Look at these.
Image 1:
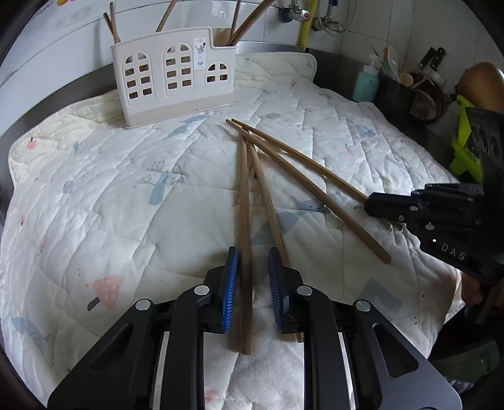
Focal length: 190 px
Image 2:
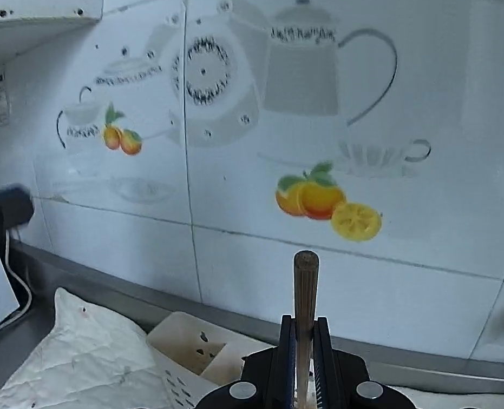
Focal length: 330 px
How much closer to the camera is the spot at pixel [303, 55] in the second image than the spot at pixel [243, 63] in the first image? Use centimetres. 8 cm
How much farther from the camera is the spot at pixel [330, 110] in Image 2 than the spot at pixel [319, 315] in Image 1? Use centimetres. 21 cm
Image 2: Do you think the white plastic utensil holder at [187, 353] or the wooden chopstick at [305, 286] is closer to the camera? the wooden chopstick
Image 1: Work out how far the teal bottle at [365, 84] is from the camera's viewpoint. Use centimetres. 39 cm
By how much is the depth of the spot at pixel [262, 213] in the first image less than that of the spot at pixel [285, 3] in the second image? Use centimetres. 10 cm
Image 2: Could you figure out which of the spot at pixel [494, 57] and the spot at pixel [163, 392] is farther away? the spot at pixel [163, 392]
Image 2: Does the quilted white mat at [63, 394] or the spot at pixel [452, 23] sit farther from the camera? the quilted white mat at [63, 394]
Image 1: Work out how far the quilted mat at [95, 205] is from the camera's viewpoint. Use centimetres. 14 cm
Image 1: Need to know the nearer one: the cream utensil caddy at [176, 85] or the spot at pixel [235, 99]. the cream utensil caddy at [176, 85]
